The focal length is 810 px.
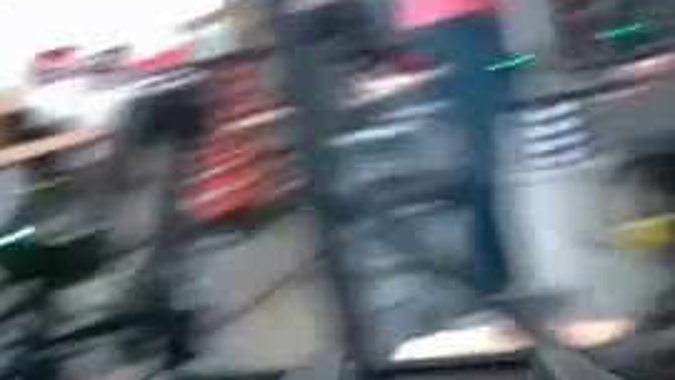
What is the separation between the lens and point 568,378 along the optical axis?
92 mm

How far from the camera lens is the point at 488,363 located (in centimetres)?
80.4

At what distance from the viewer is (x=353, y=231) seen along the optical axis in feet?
2.60

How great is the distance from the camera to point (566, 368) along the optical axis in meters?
0.10

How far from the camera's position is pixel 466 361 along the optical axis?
0.83m

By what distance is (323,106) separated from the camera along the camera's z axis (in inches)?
30.26
